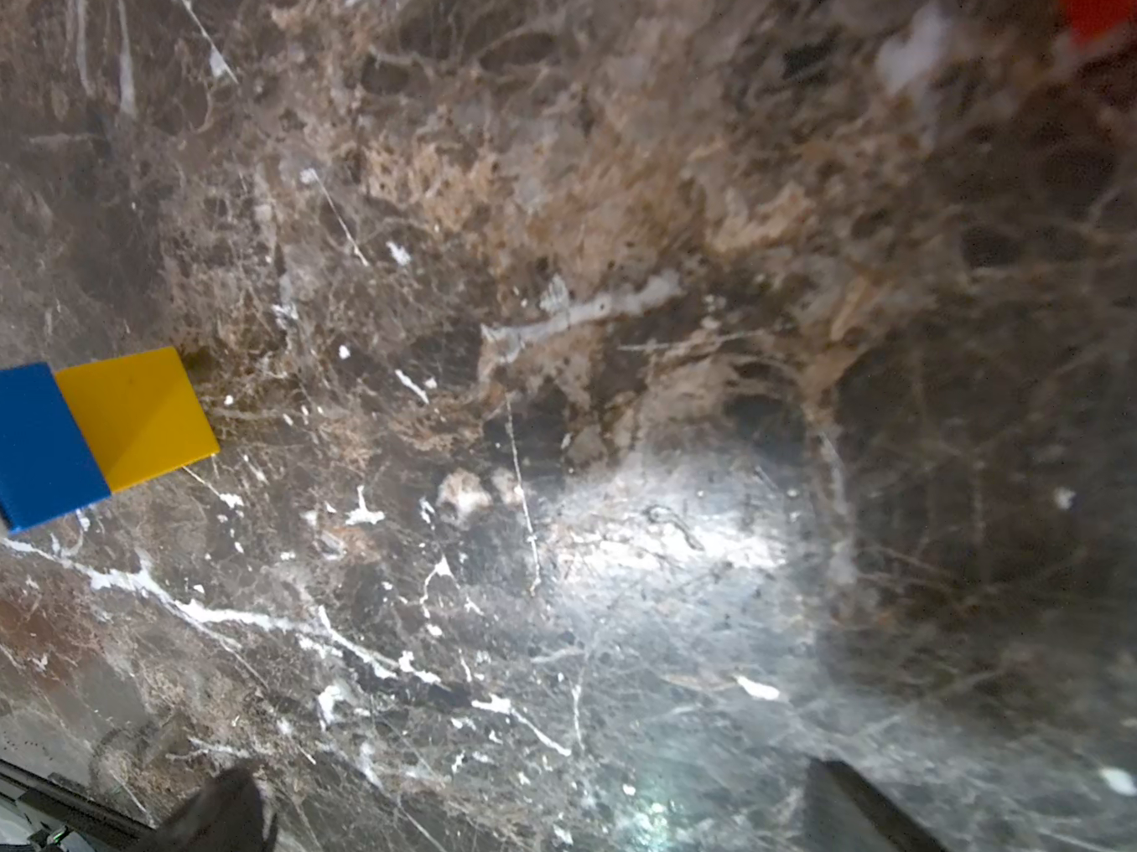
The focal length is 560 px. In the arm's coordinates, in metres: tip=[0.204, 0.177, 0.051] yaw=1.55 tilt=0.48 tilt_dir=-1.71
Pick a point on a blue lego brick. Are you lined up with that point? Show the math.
Blue lego brick: at (8, 416)
Where the gripper would land: (624, 637)
Error right in the picture: about -0.122 m
Error up in the picture: about 0.046 m
Picture right, in the arm's axes = (cos(yaw), sin(yaw)) = (cos(1.55), sin(1.55)) = (0.021, 1.000)
Picture up, in the arm's axes = (-sin(yaw), cos(yaw)) = (-1.000, 0.021)
Move = error right * picture right + error up * picture up = -0.122 * (0.021, 1.000) + 0.046 * (-1.000, 0.021) = (-0.049, -0.121) m
Target = tip + move = (0.204, 0.177) + (-0.049, -0.121) = (0.155, 0.056) m
Length of the move = sqrt((-0.049)^2 + (-0.121)^2) = 0.131 m
Lined up (within 0.02 m)? 0.131 >= 0.02, so no
